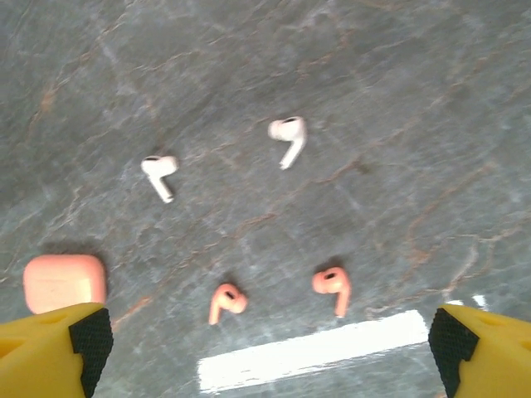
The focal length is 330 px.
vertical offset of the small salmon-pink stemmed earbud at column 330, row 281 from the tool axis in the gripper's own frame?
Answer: down: 6.0 cm
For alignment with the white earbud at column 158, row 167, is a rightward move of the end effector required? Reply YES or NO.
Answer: NO
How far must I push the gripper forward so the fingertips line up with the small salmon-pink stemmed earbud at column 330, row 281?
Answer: around 8.6 cm
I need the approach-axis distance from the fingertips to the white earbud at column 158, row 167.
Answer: around 13.4 cm
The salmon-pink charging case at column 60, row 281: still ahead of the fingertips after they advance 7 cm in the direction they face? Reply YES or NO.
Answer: YES
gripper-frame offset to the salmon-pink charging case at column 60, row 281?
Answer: left: 14.6 cm, down: 7.9 cm, forward: 10.7 cm
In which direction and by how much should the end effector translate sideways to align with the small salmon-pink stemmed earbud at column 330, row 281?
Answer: right: 3.7 cm
